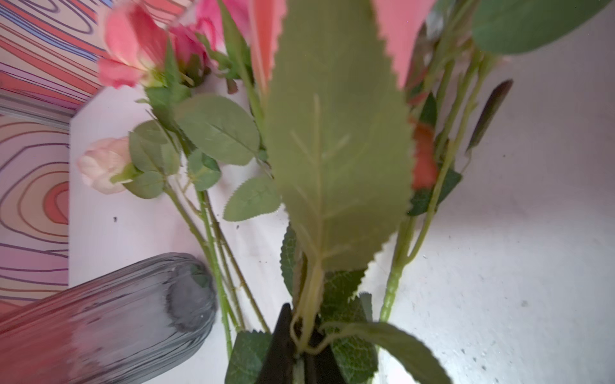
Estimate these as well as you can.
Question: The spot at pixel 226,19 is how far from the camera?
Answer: 0.161 meters

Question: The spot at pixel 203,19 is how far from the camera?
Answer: 0.169 meters

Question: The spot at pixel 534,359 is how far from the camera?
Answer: 0.118 meters

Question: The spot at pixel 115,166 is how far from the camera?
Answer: 0.283 meters

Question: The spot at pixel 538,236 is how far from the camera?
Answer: 0.120 meters

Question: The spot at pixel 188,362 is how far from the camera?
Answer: 0.248 meters

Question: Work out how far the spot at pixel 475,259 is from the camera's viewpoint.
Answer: 0.133 meters

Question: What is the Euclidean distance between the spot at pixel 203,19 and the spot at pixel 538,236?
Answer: 0.262 meters

